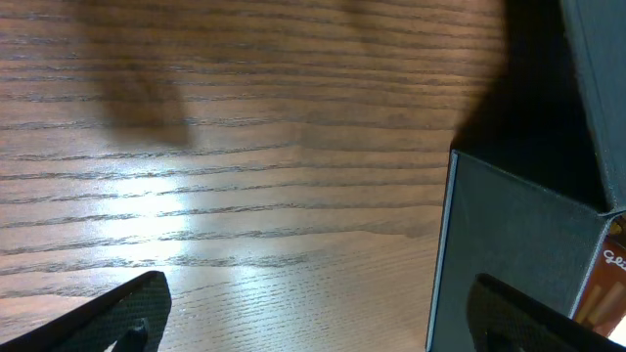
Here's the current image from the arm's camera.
In this image, the depth of the container at column 509, row 235 is roughly 157 mm.
